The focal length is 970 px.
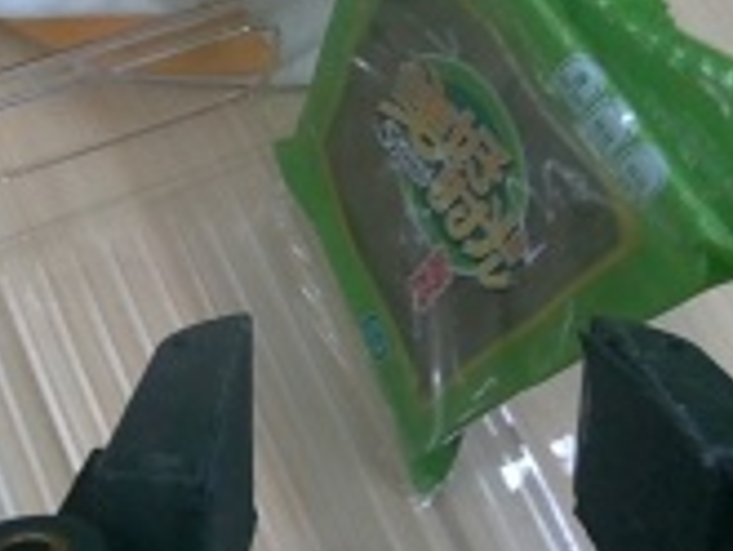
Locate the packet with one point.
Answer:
[504,157]

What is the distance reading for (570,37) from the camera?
0.556 ft

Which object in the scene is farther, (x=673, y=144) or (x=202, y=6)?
(x=202, y=6)

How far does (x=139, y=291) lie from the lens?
0.935 ft

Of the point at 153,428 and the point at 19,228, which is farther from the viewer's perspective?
the point at 19,228

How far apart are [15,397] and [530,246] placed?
0.504 ft

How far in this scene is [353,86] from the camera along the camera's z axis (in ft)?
0.810

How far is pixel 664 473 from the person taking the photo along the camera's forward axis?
8.1 cm

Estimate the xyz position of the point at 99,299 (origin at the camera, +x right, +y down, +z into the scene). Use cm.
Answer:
(-7.9, 0.7, 28.2)

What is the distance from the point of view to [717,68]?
0.157m

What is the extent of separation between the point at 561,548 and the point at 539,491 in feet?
0.057

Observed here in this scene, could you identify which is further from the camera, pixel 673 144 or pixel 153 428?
pixel 673 144

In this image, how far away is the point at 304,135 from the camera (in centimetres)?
28.3

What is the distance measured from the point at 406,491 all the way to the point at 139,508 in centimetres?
20.8

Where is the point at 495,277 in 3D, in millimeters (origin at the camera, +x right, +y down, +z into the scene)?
(28, 1, 215)

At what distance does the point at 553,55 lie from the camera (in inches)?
6.78

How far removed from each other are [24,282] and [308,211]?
8.7cm

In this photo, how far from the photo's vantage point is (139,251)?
0.951 feet
